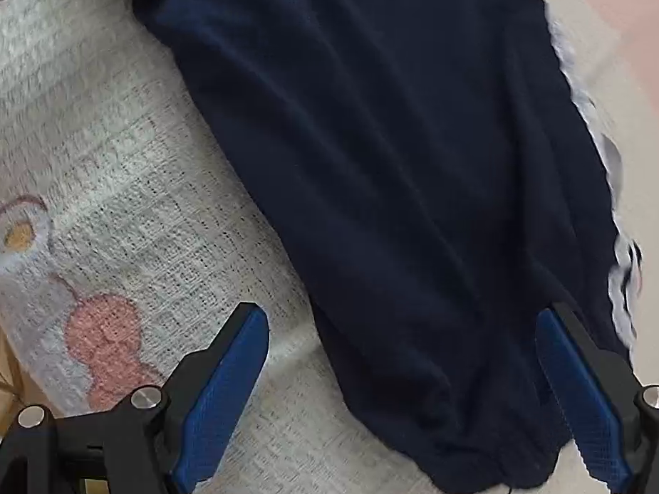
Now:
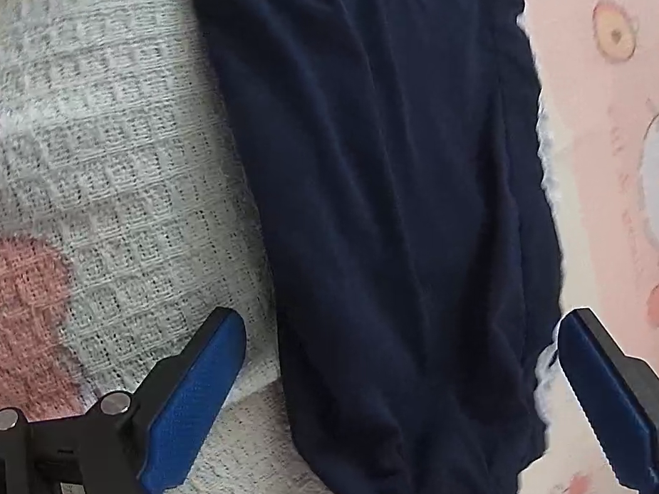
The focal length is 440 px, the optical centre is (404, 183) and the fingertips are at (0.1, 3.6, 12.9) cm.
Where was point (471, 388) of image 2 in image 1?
[523, 325]
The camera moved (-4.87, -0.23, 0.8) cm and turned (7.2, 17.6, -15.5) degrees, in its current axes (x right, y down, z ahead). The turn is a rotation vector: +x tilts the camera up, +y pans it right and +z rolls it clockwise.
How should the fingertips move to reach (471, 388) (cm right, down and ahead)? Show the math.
Match in image 1: (523, 325)
Lens distortion: large, but it has little effect on this depth
Without the rotation = (523, 325) rotated by (-7.2, -17.6, 15.5) degrees = (338, 394)
Parallax in x = 338 - 471 = -133 px
Pixels from centre = 338 - 404 = -66 px
Depth = (focal length * move right - pixels from centre * move ahead) / parallax = (440 * (-4.87) - (-66) * 0.8) / (-133) = (-2142.8 - (-52.8)) / (-133) = -2090 / (-133) = 15.7 cm
Right of the camera: about 2.6 cm
Down from the camera: about 8.0 cm
Offset = (right, down, depth) - fingertips = (2.6, 8.0, 15.7) - (0.1, 3.6, 12.9) = (2.5, 4.4, 2.8) cm
Between the fingers? no
